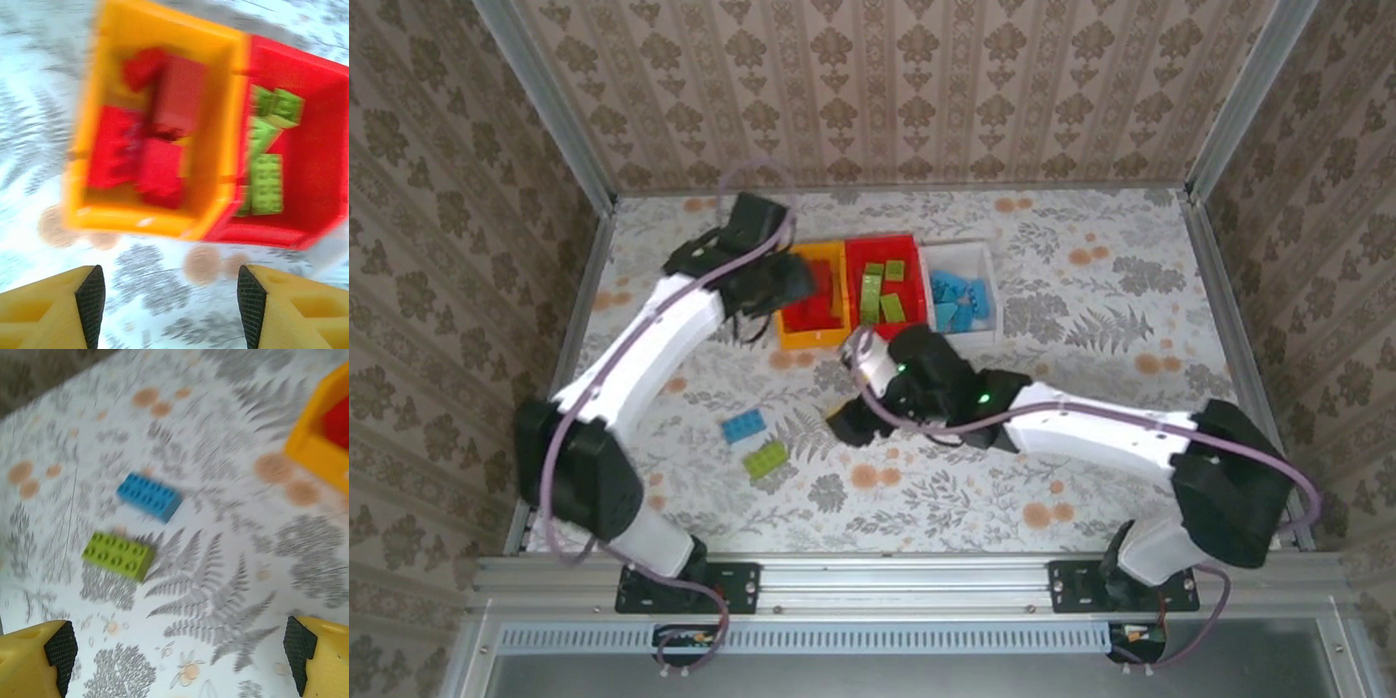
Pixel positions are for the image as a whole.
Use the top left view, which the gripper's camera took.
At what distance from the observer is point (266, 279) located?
0.256 feet

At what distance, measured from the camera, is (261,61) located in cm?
25.7

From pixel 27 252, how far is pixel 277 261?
260 millimetres

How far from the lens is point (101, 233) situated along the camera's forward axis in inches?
10.41

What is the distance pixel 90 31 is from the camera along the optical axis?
271 mm

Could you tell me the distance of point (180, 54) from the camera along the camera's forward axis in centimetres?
25.0

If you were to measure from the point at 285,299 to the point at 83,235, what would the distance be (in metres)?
0.223

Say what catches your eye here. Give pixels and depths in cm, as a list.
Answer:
- red bin (280,235): 27.6 cm
- yellow-orange bin (142,218): 23.5 cm

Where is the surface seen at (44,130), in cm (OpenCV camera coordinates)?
(-11.9, -4.0, 25.3)

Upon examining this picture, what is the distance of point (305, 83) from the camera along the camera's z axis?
0.283 metres

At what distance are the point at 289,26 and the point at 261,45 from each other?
148 millimetres

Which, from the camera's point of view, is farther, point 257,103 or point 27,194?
point 257,103

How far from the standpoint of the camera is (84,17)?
27.0 cm

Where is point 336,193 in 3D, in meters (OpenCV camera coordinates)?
(0.149, 0.018, 0.262)

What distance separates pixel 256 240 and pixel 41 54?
26.8 cm

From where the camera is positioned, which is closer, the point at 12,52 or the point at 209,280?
the point at 12,52

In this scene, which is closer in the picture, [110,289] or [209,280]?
[110,289]

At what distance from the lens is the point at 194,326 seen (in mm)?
288
